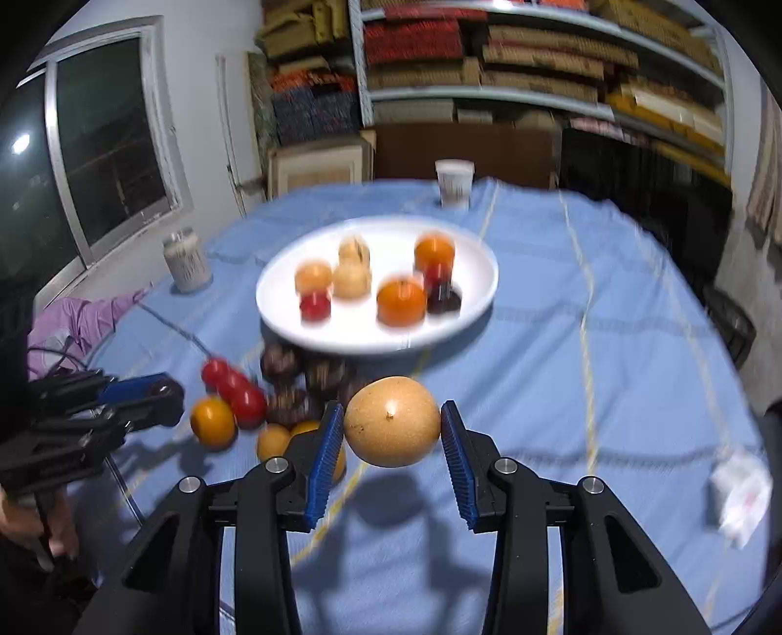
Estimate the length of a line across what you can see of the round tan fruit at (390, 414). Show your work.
Physical span ≈ 3.6 cm
Opposite edges: (386, 377), (397, 467)
Span in the image = √((397 − 386)² + (467 − 377)²) = 91 px
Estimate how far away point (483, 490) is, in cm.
7.1
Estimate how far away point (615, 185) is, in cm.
89.3
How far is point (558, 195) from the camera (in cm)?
57.7
